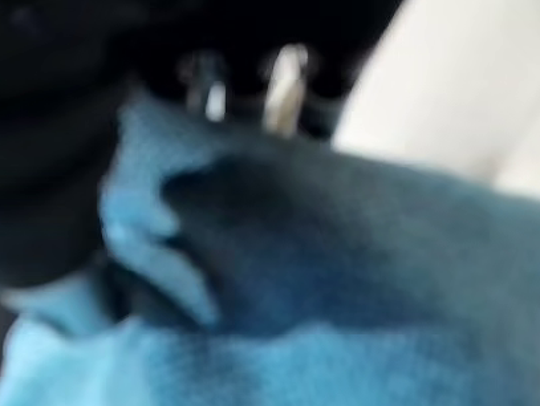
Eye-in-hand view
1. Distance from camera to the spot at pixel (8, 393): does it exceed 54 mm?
yes
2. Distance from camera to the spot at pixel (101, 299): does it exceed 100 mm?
no
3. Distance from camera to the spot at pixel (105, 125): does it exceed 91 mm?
no
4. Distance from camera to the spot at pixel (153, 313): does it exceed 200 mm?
no
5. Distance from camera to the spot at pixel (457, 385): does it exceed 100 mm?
no
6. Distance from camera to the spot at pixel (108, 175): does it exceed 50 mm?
yes
